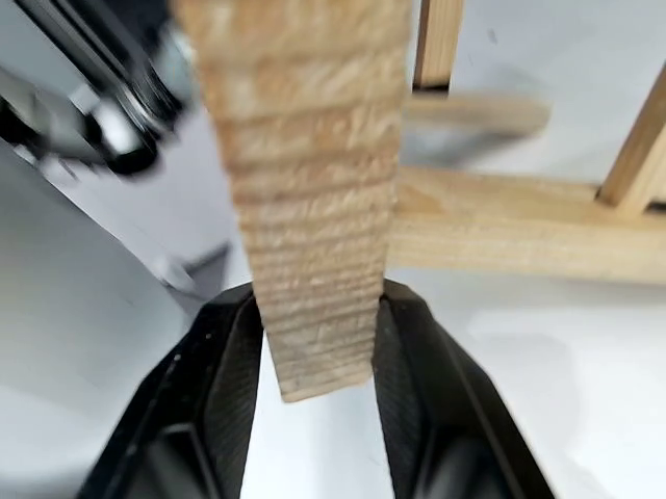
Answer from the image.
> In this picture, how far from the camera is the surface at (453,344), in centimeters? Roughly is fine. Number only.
6
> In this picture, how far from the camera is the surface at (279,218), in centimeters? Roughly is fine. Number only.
6
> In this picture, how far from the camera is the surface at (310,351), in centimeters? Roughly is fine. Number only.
9
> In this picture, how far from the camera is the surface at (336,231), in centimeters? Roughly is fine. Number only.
7
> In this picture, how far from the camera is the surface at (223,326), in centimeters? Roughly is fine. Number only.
7
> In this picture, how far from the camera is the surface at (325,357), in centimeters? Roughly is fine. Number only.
9
